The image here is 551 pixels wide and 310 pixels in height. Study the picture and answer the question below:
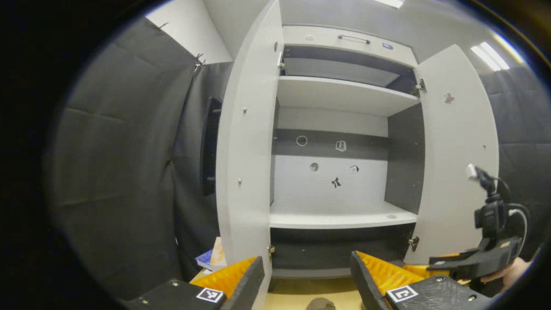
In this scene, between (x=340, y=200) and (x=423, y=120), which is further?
(x=340, y=200)

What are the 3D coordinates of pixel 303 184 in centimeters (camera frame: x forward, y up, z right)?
(66.5, -13.6, 11.0)

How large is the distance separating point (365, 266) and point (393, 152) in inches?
25.38

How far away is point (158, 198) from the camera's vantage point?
724mm

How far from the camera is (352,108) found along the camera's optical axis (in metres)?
0.624

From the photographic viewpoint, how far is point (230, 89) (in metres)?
0.168

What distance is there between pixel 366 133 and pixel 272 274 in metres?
0.692

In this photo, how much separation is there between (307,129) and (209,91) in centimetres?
60.1

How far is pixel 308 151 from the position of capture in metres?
0.669

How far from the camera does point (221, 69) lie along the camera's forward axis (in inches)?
33.91

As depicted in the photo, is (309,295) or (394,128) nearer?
(309,295)

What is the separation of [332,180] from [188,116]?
31.92 inches

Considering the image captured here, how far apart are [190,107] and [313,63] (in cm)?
66.6

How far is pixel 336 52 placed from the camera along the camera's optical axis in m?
0.461

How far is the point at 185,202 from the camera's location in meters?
0.765

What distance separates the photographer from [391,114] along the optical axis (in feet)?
1.929

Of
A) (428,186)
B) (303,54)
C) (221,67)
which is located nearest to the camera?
(428,186)

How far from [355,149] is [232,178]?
598 mm

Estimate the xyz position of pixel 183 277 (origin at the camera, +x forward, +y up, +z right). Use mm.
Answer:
(713, -866, -665)

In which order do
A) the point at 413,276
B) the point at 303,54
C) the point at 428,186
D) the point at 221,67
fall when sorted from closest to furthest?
the point at 413,276 < the point at 428,186 < the point at 303,54 < the point at 221,67

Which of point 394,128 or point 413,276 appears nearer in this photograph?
point 413,276

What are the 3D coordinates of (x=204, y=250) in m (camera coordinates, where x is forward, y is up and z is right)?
(0.741, -0.567, -0.414)

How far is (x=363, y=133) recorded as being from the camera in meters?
0.641
